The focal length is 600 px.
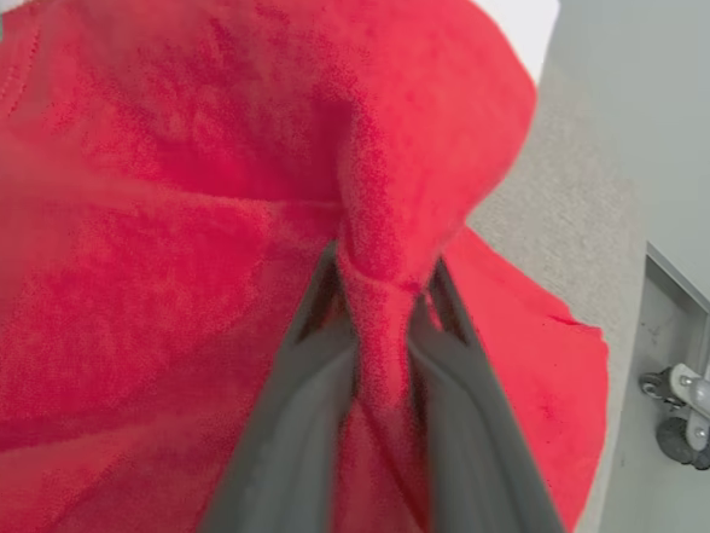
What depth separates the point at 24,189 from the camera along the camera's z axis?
0.166 meters

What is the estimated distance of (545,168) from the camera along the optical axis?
1.129ft

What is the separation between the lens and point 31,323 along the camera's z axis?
0.496ft

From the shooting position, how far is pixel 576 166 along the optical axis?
363mm

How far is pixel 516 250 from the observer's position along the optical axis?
323 millimetres
